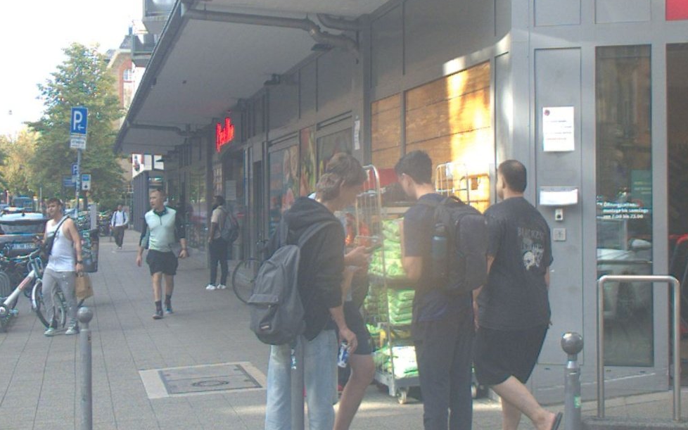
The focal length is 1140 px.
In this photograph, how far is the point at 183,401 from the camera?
29.8ft

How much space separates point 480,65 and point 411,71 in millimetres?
1943

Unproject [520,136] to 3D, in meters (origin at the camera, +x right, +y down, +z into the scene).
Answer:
(1.26, -0.53, 8.22)

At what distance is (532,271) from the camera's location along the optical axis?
6769mm

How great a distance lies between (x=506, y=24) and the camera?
854cm

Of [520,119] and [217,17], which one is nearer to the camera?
[520,119]

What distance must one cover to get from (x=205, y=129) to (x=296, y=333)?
23.8 metres

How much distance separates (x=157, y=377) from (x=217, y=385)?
0.97 m

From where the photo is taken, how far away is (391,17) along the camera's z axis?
1196cm

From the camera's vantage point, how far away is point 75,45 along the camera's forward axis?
77342 millimetres

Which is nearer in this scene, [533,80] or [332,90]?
[533,80]

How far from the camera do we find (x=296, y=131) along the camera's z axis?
1672 centimetres

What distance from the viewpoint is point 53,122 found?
246 ft

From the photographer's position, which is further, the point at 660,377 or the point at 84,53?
the point at 84,53

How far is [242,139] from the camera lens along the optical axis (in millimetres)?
22330

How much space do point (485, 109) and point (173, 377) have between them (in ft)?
12.1

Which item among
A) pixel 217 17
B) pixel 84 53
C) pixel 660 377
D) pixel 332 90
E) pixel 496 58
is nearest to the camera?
pixel 660 377

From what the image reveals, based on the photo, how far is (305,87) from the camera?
16.2 meters

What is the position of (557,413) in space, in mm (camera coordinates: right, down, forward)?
(1215, 1081, 6604)

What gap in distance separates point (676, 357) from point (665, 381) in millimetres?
687

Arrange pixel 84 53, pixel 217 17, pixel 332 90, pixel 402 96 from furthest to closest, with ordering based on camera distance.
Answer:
pixel 84 53, pixel 332 90, pixel 217 17, pixel 402 96

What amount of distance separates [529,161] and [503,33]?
73.0 inches

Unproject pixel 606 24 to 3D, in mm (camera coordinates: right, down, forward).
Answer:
(1837, -1270, 8098)
